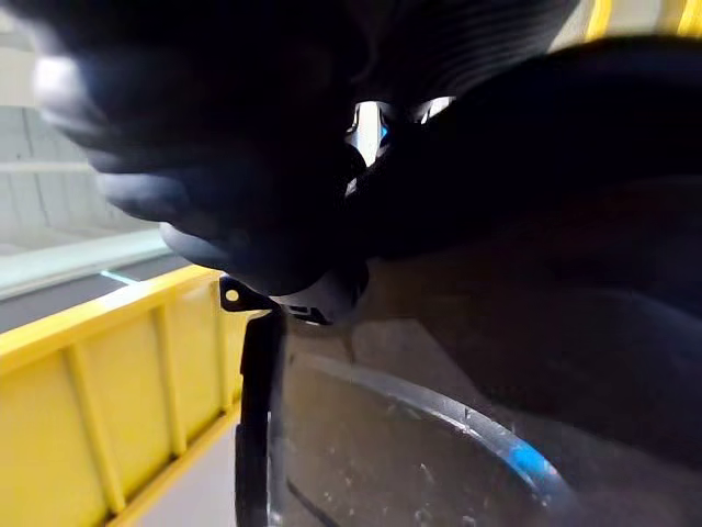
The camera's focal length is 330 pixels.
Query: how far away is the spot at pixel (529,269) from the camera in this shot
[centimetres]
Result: 8.6 centimetres
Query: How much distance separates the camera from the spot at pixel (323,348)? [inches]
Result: 4.5 inches
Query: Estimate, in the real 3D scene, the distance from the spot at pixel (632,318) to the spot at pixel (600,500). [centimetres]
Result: 8.5 centimetres
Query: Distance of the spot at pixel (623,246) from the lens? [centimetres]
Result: 7.9 centimetres
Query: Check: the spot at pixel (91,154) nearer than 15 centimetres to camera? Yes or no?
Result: yes
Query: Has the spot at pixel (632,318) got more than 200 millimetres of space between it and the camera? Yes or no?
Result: no
